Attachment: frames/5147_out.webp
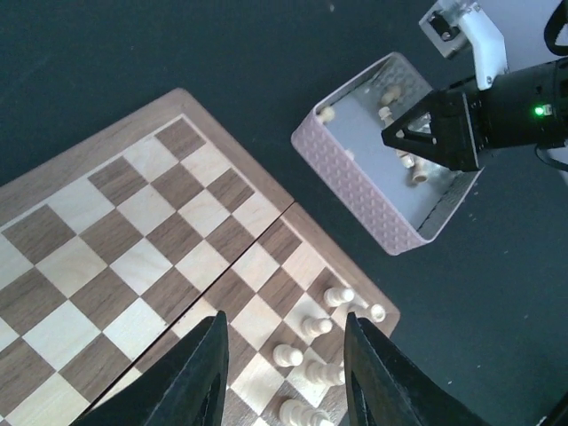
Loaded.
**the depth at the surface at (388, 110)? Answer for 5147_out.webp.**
43.4 cm

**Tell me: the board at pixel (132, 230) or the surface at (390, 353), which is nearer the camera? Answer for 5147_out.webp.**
the surface at (390, 353)

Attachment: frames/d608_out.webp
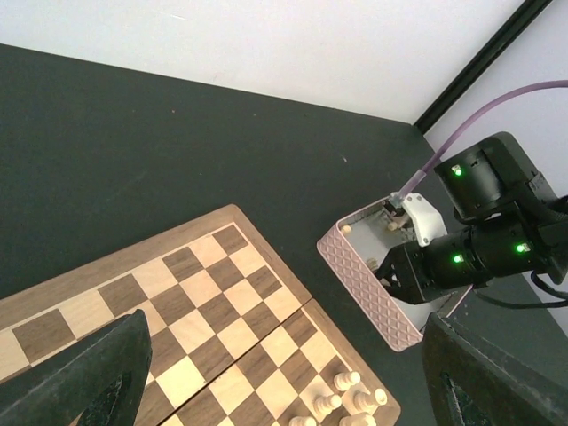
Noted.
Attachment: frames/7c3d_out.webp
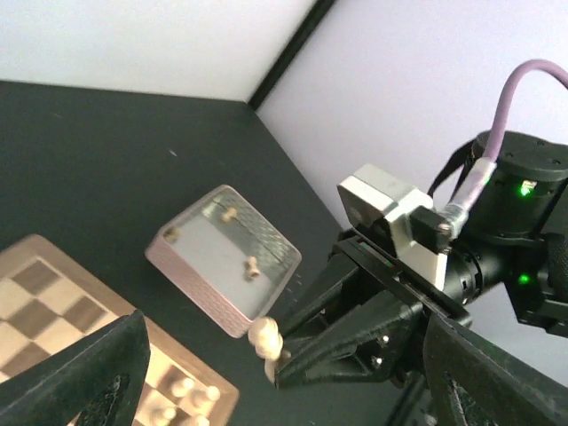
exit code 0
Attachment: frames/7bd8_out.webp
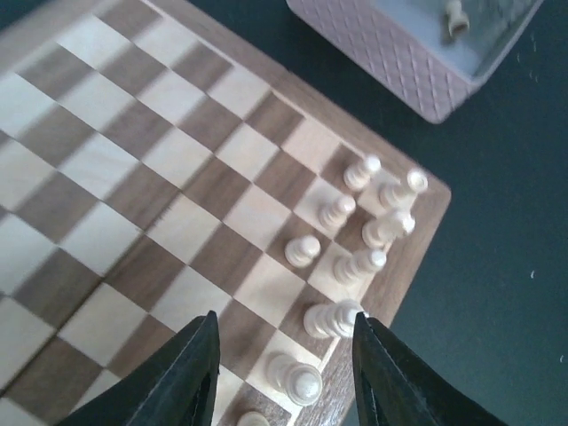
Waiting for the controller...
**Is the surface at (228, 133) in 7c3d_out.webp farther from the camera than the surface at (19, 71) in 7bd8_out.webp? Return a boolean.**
true

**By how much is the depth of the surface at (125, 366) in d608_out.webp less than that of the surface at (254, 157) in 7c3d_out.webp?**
67.0 cm

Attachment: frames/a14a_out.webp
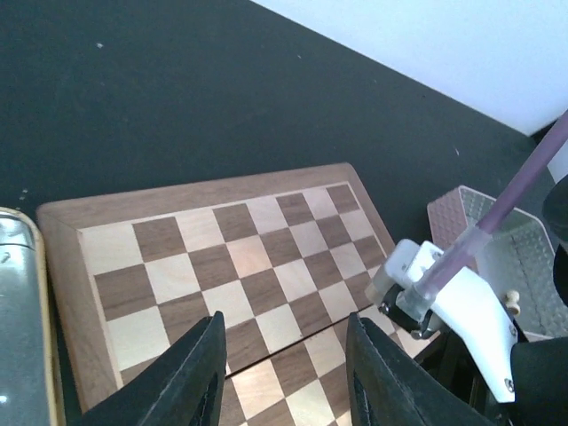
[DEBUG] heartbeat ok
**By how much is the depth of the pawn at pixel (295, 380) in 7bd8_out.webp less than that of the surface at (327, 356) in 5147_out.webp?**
13.7 cm

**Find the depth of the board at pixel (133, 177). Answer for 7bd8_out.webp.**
19.5 cm

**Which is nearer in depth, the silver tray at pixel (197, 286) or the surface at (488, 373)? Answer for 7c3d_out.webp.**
the surface at (488, 373)

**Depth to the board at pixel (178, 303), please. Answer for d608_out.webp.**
31.5 cm

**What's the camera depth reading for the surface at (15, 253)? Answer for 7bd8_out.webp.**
17.1 cm

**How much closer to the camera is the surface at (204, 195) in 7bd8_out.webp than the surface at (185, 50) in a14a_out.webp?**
17.6 cm

